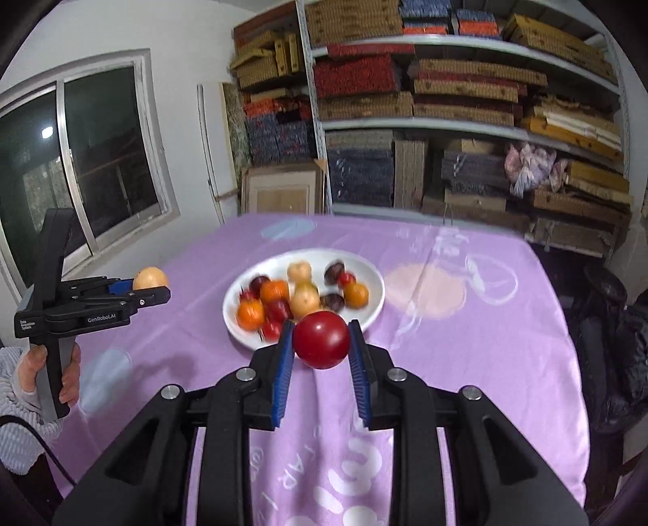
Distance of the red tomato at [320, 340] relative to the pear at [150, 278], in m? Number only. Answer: 0.220
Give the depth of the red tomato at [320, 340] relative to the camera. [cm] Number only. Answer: 10.6
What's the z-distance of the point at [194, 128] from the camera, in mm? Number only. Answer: 1278
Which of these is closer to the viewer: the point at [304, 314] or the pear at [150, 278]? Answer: pear at [150, 278]
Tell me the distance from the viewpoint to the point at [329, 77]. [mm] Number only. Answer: 1015
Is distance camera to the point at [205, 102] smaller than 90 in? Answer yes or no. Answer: yes
